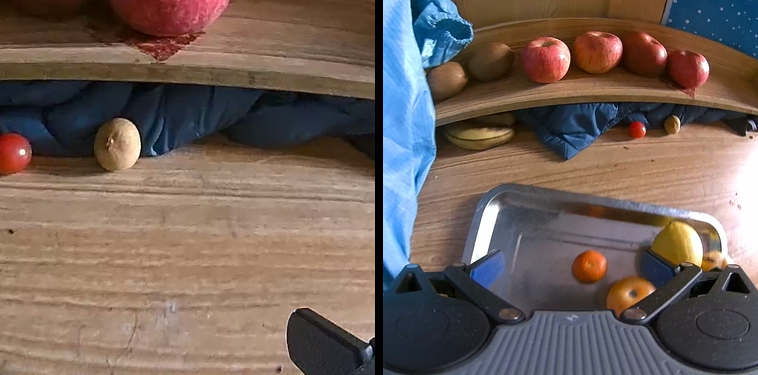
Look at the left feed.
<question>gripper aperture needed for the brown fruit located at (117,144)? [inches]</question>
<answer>1.1 inches.</answer>
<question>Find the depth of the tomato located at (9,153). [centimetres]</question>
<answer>25.7 centimetres.</answer>
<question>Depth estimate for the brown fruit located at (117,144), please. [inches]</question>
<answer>9.9 inches.</answer>
